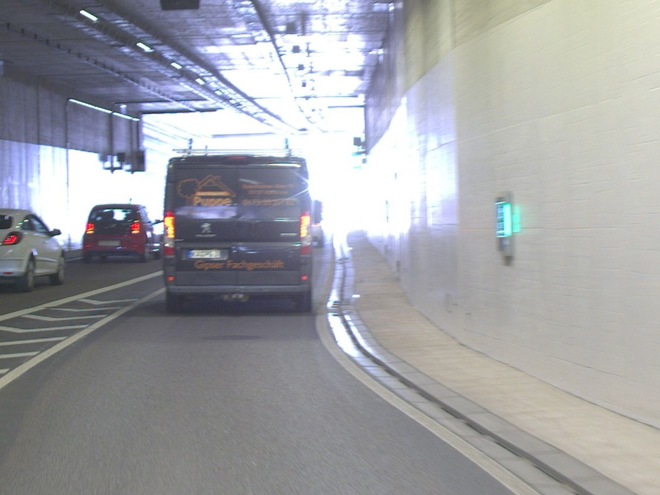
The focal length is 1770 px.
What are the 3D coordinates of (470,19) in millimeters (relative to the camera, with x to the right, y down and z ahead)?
(1422, -2288, 17826)

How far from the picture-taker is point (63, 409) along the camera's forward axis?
518 inches

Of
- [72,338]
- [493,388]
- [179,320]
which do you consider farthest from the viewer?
[179,320]

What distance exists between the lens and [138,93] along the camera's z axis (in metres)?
58.0

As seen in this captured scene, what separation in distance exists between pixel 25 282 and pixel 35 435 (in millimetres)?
18401

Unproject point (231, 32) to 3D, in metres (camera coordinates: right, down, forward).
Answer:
(-2.10, -4.53, 37.46)

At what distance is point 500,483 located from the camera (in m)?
9.54

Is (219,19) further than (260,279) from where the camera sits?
Yes

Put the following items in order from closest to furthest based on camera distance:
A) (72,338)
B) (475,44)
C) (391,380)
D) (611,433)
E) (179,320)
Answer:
(611,433) → (391,380) → (475,44) → (72,338) → (179,320)

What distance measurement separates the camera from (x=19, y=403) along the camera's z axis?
13.5m

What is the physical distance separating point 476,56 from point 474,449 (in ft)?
24.9

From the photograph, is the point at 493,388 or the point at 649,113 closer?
the point at 649,113

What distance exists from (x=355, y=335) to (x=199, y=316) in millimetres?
4004

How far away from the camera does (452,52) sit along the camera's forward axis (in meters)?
20.0

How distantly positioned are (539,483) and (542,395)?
4.12 m

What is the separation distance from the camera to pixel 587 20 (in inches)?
514

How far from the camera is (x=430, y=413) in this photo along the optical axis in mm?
12808

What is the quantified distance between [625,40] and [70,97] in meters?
39.9

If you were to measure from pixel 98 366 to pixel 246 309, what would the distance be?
872 cm

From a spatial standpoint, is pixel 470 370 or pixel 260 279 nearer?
pixel 470 370

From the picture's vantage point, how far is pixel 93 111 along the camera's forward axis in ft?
179

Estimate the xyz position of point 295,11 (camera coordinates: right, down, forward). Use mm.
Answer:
(-662, -4455, 33503)

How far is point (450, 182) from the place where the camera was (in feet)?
67.2
